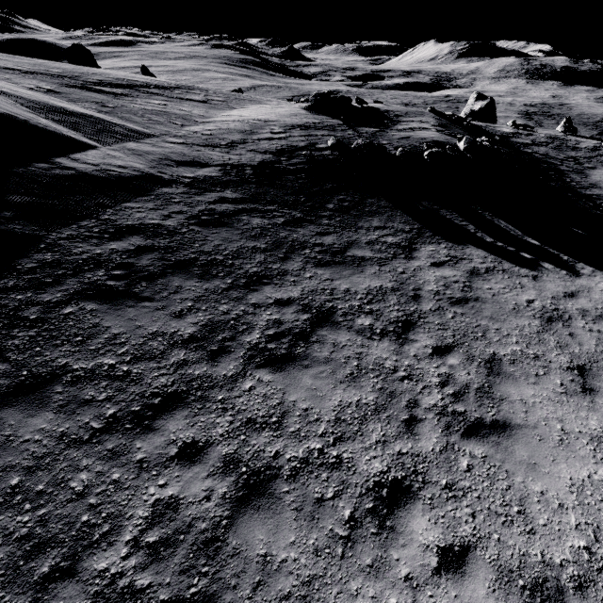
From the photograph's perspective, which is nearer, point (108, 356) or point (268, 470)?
point (268, 470)

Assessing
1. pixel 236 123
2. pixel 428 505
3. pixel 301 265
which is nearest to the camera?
pixel 428 505

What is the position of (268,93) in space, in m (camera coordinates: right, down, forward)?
(-7.47, -47.72, 69.25)

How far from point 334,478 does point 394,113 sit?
25.6m

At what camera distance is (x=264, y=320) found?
290 inches

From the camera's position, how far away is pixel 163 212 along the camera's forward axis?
1007 cm

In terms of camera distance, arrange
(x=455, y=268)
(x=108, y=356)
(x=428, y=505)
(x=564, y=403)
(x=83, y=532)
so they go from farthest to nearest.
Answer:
1. (x=455, y=268)
2. (x=564, y=403)
3. (x=108, y=356)
4. (x=428, y=505)
5. (x=83, y=532)

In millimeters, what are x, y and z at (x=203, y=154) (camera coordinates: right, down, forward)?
(-4814, -7164, 14742)

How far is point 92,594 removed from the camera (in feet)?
11.6

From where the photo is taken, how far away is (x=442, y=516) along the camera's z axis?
15.2ft

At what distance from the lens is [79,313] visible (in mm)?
6379

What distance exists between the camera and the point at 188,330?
6.68 m

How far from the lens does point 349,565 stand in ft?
13.3

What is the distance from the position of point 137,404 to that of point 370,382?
448 centimetres

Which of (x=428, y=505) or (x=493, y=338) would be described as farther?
(x=493, y=338)

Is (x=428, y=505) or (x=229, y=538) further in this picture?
(x=428, y=505)

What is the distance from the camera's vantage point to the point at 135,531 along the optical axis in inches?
158

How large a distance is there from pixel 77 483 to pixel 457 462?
600 centimetres

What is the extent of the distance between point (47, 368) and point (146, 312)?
78.7 inches

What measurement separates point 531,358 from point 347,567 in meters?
6.40

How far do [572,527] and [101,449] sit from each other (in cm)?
737

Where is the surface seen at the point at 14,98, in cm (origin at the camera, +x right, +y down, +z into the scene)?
(-1266, -896, 1330)

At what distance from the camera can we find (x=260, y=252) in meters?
9.45
